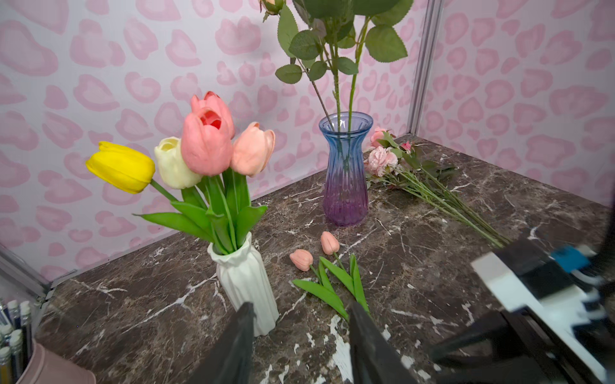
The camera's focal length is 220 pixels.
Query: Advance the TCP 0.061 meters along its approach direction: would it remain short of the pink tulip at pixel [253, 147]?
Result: yes
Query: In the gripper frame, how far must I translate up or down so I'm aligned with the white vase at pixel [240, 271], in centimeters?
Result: The gripper should go 10.8 centimeters down.
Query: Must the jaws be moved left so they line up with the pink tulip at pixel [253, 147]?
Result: yes
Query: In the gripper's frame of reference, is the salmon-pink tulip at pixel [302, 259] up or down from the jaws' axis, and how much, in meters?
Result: Move 0.210 meters down.
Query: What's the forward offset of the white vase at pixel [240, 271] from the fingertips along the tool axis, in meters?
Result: I'd say 0.127 meters.
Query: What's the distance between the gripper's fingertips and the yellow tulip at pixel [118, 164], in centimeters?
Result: Around 18.2 centimeters, I'd say.
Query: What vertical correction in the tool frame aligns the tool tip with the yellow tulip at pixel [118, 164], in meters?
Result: Move 0.027 meters up.
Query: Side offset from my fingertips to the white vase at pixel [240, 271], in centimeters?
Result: I'd say 7.2 centimeters to the left.
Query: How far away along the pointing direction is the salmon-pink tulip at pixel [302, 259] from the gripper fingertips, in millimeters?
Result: I'd say 254 millimeters.
